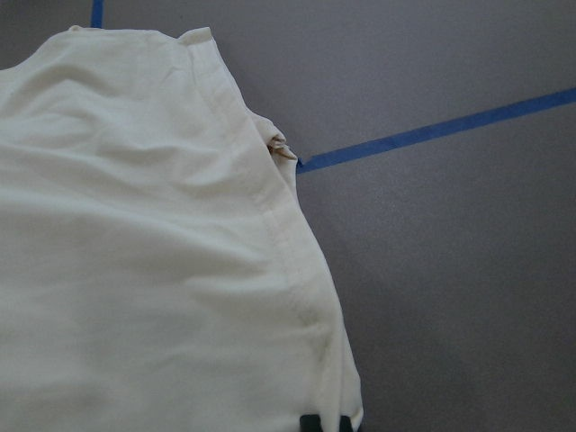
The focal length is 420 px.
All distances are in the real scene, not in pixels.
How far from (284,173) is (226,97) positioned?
7.0cm

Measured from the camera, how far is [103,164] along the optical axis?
0.24 metres

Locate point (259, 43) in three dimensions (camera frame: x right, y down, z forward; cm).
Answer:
(-2.2, -12.8, 31.1)

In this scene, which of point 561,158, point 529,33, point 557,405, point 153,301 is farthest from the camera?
point 529,33

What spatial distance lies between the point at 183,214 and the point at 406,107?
0.15 metres

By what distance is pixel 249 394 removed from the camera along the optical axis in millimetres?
173

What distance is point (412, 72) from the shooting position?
0.886 ft

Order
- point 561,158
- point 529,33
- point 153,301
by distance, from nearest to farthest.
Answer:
point 153,301 < point 561,158 < point 529,33

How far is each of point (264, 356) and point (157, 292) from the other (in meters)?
0.06

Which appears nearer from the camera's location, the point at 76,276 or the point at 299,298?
the point at 299,298

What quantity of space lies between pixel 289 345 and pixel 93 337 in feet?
0.30

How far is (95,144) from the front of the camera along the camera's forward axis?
0.826 feet

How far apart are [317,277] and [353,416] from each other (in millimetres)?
58

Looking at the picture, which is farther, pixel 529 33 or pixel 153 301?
pixel 529 33

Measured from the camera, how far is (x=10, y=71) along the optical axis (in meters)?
0.29

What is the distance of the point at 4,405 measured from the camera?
0.18 m

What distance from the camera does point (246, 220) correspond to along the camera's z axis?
0.708 feet

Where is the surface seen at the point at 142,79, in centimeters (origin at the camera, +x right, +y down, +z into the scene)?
(-10.0, -9.3, 28.5)

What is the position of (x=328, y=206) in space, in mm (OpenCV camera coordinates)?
(21, -4, 224)

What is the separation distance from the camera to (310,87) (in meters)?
0.28

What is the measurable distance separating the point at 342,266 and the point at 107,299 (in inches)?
4.49

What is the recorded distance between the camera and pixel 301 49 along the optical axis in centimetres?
30.0

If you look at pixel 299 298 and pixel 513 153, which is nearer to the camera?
pixel 299 298
